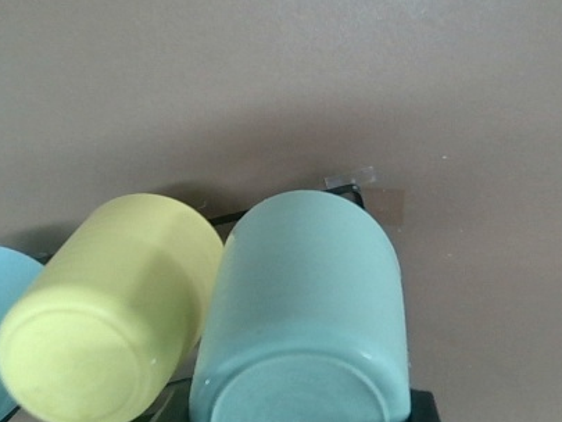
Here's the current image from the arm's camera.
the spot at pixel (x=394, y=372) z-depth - 13.6cm
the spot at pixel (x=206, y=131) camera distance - 31.7cm
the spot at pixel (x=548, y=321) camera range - 33.4cm
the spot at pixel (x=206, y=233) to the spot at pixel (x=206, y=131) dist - 9.4cm
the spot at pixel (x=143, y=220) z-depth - 22.9cm
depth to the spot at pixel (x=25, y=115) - 32.3cm
